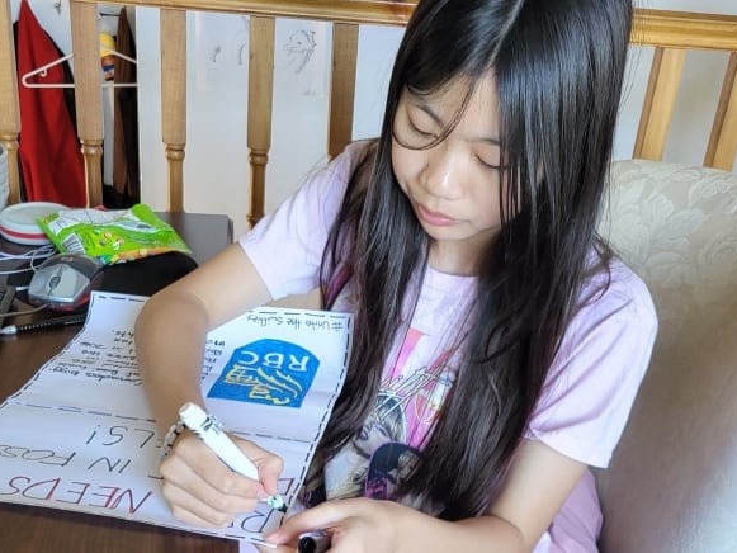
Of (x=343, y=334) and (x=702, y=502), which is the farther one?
(x=343, y=334)

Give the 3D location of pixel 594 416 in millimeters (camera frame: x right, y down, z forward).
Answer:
(209, 130, 729)

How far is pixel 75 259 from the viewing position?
2.95ft

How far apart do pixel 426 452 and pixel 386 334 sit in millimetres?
129

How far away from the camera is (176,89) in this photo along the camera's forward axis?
123 centimetres

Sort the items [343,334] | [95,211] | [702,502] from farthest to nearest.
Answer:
[95,211]
[343,334]
[702,502]

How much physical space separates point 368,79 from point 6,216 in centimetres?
142

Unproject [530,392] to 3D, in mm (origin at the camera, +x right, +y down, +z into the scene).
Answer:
(157, 112, 761)

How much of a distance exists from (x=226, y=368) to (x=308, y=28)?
1707mm

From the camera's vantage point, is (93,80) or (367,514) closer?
(367,514)

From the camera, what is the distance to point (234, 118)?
2433 mm

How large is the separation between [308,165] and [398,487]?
178 centimetres

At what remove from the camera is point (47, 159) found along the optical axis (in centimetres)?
245

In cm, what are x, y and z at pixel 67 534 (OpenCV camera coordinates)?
(-21, 18, 55)

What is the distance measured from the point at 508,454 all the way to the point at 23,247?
669 mm

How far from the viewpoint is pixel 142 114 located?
8.01ft

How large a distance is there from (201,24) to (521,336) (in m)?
1.84

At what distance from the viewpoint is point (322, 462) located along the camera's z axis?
0.82 m

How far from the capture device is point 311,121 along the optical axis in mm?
2412

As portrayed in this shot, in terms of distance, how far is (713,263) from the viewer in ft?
2.71

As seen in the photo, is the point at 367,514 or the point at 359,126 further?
the point at 359,126

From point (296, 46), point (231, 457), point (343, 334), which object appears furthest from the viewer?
point (296, 46)

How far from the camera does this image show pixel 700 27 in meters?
1.17
